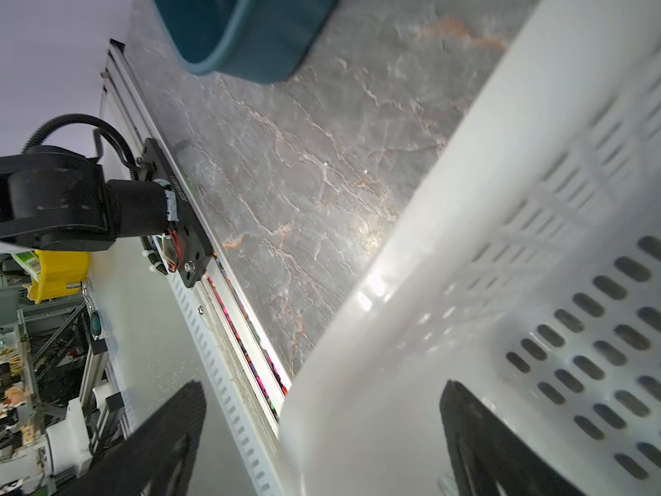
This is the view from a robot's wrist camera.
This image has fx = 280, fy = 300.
So how far is pixel (582,295) from pixel (10,120)? In centimetres, please. Number only.
=> 74.6
Between pixel (10,120) and pixel (582,295), which is further from where the shot was taken?
=> pixel (10,120)
What distance is pixel (55,93) from the camera at? In centimetres, please. Number only.
=> 44.6
i need the depth for pixel (313,231)
In centimetres, please. Number only.
=> 21.3
How far is pixel (258,186) located from pixel (256,121)? In centimetres, please. Number only.
=> 5.3
